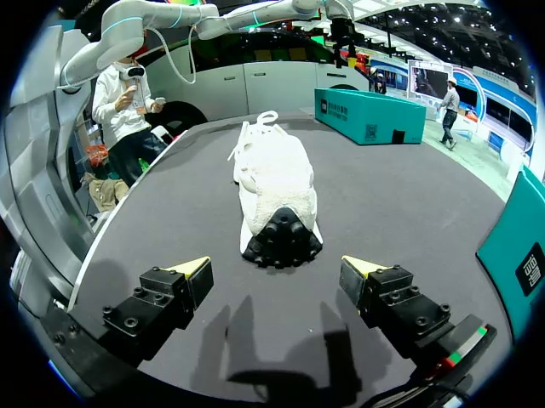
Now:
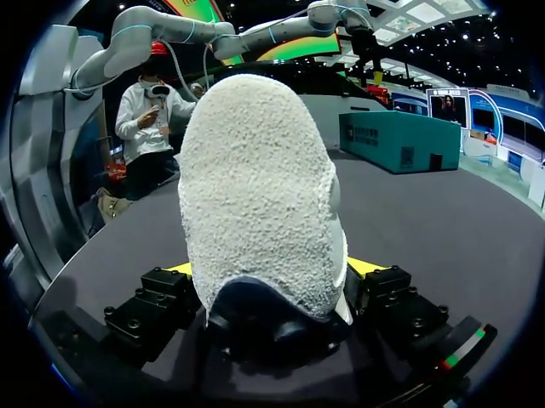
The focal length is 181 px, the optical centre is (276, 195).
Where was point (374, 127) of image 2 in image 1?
[344, 105]
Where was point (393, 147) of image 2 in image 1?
[359, 124]
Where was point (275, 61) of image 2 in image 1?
[251, 29]
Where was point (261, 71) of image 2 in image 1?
[237, 39]
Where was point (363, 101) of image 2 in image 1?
[340, 69]
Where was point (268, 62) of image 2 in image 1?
[244, 30]
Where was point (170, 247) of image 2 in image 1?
[195, 211]
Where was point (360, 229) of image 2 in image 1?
[327, 188]
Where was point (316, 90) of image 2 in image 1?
[292, 57]
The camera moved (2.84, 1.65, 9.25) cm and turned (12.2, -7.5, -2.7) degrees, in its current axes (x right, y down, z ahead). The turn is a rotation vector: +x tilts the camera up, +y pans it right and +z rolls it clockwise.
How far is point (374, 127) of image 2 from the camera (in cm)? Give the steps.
Same point in image 1: (344, 105)
Lens distortion: too large to triangulate
Depth by eye ≈ 39.1 cm
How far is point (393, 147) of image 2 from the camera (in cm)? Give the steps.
Same point in image 1: (359, 124)
Lens distortion: too large to triangulate
Depth by eye ≈ 32.7 cm
